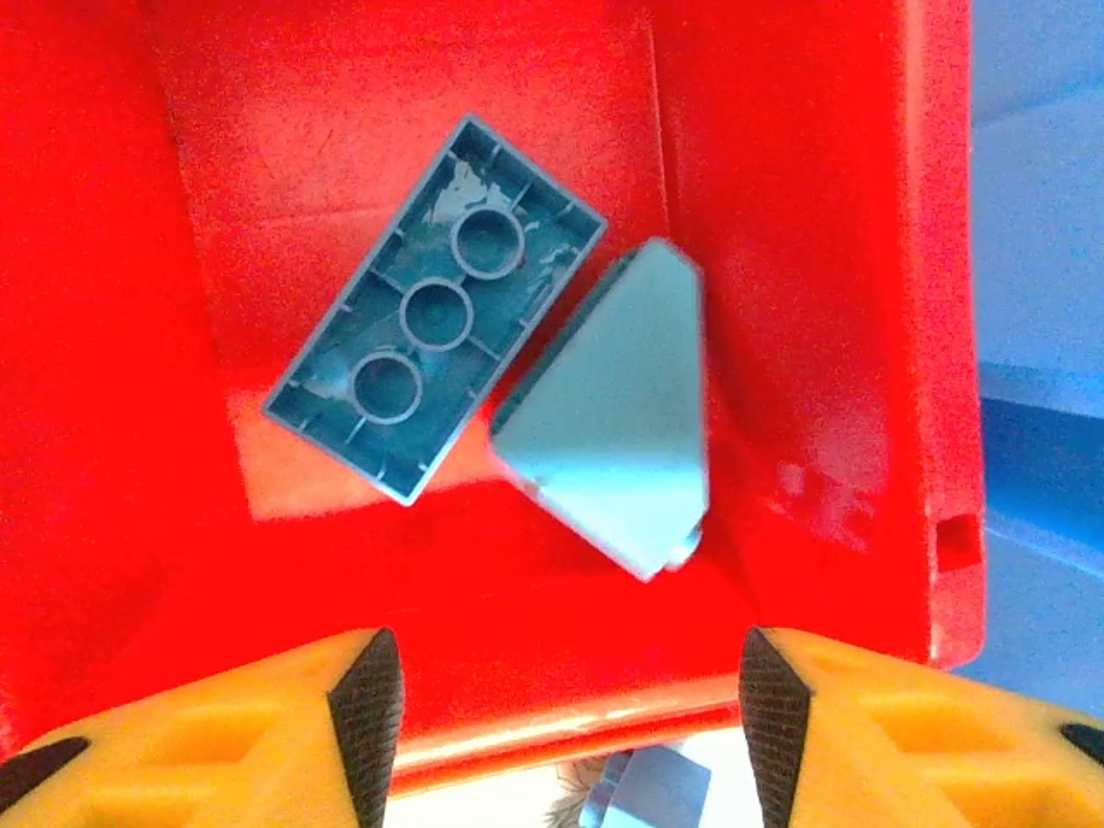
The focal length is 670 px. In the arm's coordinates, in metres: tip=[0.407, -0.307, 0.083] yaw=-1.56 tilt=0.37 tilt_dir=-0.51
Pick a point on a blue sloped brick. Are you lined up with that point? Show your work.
Blue sloped brick: pixel (613, 414)
Going straight down, the gripper lands at: (519, 535)
Offset right in the image ≈ 0.013 m
Offset up in the image ≈ 0.031 m
Image right, in the arm's axes = (cos(yaw), sin(yaw)) = (cos(-1.56), sin(-1.56)) = (0.011, -1.000)
Image up, in the arm's axes = (-sin(yaw), cos(yaw)) = (1.000, 0.011)
Move = offset right × image right + offset up × image up = 0.013 × (0.011, -1.000) + 0.031 × (1.000, 0.011) = (0.031, -0.013) m
New position = tip + move = (0.407, -0.307) + (0.031, -0.013) = (0.438, -0.320) m
Length of the move = √(0.031² + (-0.013)²) = 0.034 m
Lined up (within 0.02 m)? 0.034 ≥ 0.02, so no
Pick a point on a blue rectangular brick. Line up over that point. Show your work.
Blue rectangular brick: pixel (432, 311)
Going straight down, the gripper lands at: (519, 535)
Offset right in the image ≈ -0.017 m
Offset up in the image ≈ 0.049 m
Image right, in the arm's axes = (cos(yaw), sin(yaw)) = (cos(-1.56), sin(-1.56)) = (0.011, -1.000)
Image up, in the arm's axes = (-sin(yaw), cos(yaw)) = (1.000, 0.011)
Move = offset right × image right + offset up × image up = -0.017 × (0.011, -1.000) + 0.049 × (1.000, 0.011) = (0.049, 0.018) m
New position = tip + move = (0.407, -0.307) + (0.049, 0.018) = (0.456, -0.289) m
Length of the move = √(0.049² + 0.018²) = 0.052 m
Lined up before the move (within 0.02 m)? 0.052 ≥ 0.02, so no
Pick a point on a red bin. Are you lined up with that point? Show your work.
Red bin: pixel (432, 570)
Going straight down, the gripper lands at: (519, 535)
Offset right in the image ≈ -0.020 m
Offset up in the image ≈ -0.007 m
Image right, in the arm's axes = (cos(yaw), sin(yaw)) = (cos(-1.56), sin(-1.56)) = (0.011, -1.000)
Image up, in the arm's axes = (-sin(yaw), cos(yaw)) = (1.000, 0.011)
Move = offset right × image right + offset up × image up = -0.020 × (0.011, -1.000) + (-0.007) × (1.000, 0.011) = (-0.007, 0.020) m
New position = tip + move = (0.407, -0.307) + (-0.007, 0.020) = (0.400, -0.287) m
Length of the move = √((-0.007)² + 0.020²) = 0.021 m
Lined up (within 0.02 m)? 0.021 ≥ 0.02, so no
